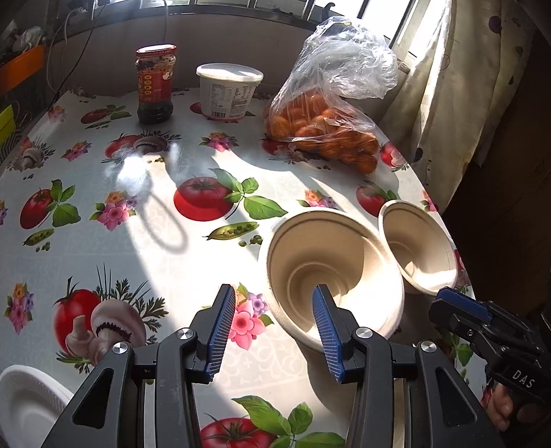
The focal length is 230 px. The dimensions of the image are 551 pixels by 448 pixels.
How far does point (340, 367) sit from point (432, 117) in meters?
0.573

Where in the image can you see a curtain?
(456,80)

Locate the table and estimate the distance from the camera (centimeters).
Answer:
(135, 215), 20.5 centimeters

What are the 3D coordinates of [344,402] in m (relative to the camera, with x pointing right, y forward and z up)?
(0.061, 0.143, -0.155)

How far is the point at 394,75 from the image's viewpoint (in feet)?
0.719

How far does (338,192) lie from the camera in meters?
0.310

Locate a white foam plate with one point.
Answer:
(29, 408)

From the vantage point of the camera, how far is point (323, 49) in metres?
0.254

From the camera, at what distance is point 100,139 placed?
0.264 m

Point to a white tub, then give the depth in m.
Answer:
(230, 91), 0.313 m

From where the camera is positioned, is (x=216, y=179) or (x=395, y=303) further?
(x=216, y=179)

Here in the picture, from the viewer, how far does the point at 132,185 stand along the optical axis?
0.227m

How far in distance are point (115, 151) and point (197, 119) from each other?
0.155m

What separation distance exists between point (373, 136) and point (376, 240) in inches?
8.93

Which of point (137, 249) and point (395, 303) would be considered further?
point (137, 249)

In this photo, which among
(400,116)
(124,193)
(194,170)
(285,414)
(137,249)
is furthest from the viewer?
(400,116)

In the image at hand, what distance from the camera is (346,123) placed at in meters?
0.327

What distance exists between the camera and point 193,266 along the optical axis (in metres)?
0.191

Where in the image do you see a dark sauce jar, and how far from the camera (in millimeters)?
[155,83], 261 millimeters

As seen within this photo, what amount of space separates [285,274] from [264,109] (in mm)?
369

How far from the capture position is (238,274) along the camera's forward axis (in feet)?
0.648

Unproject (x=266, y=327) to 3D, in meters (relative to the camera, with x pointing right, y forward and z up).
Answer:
(-0.007, 0.174, -0.087)
